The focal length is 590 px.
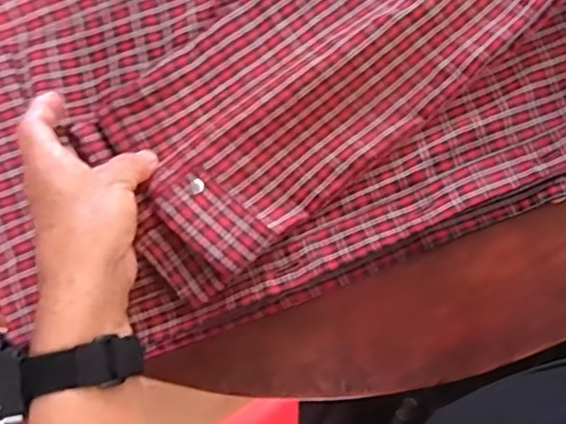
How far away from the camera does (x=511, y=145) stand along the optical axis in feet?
1.26

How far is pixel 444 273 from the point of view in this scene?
0.39 meters

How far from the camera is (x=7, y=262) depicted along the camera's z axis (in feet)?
1.48

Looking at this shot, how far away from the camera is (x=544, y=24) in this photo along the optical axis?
386 mm

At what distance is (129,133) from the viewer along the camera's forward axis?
0.42 meters

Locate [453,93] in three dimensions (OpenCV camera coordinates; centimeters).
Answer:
(11.9, -8.2, 39.6)

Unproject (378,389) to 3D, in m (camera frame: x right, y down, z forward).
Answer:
(0.065, 0.118, 0.384)

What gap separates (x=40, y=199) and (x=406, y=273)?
0.717ft

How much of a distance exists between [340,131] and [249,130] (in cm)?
6.1

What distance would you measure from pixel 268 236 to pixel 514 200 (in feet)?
0.54

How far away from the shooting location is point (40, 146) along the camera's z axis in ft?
1.29

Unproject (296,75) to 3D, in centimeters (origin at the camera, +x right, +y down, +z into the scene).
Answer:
(1.4, -9.1, 40.9)

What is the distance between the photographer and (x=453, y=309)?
383 mm

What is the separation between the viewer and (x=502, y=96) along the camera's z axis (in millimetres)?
389

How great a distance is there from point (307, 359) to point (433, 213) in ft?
0.42

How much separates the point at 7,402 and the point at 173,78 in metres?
0.22

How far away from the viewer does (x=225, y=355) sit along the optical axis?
1.336 feet

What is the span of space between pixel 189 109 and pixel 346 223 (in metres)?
0.13
